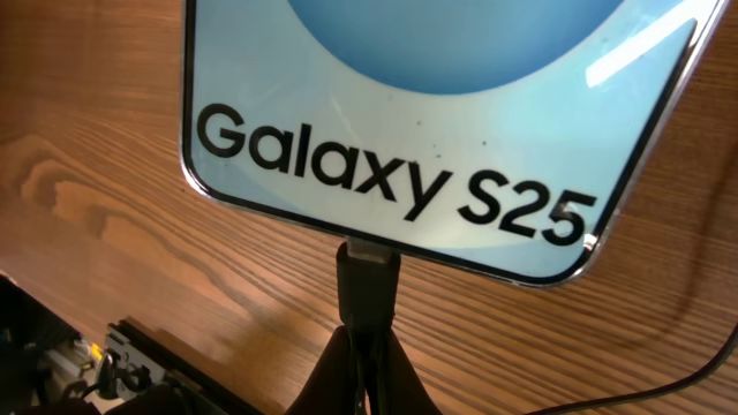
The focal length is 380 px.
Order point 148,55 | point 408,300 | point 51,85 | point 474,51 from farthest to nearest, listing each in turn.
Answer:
point 51,85 → point 148,55 → point 408,300 → point 474,51

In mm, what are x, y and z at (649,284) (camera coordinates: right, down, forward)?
(171, 47, 223)

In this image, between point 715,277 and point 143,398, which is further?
point 143,398

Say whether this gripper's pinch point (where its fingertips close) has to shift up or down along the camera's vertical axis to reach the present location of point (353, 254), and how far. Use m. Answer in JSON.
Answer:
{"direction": "up", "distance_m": 0.025}

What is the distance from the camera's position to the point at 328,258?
324 millimetres

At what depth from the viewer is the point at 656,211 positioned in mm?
221

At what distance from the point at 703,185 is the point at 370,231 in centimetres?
24.3

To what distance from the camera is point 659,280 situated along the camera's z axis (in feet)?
0.72

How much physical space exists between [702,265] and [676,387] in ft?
0.24

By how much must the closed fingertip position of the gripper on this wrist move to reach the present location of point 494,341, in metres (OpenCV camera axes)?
(0.091, 0.061, 0.169)

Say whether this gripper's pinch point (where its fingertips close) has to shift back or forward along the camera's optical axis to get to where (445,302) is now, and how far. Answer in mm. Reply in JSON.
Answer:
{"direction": "forward", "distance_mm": 184}

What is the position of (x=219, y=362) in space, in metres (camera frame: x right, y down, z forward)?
(-0.152, 0.163, 0.388)

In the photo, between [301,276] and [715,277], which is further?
[301,276]

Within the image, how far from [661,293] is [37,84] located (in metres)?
0.76

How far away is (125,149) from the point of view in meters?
0.45

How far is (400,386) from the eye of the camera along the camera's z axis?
0.206 ft

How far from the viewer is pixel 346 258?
0.08 meters

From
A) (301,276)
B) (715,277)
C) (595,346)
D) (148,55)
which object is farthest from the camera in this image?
(148,55)

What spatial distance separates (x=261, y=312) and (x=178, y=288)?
119 millimetres

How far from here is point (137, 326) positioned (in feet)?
1.47

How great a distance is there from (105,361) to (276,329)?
9.52 inches

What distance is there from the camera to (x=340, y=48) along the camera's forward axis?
54 mm

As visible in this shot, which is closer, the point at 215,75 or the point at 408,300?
the point at 215,75

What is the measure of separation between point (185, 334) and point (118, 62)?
0.34m

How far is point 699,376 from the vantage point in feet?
0.70

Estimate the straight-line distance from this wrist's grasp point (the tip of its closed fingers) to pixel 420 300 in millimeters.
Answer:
201

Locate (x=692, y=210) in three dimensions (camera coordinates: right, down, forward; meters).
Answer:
(0.189, 0.002, 0.213)
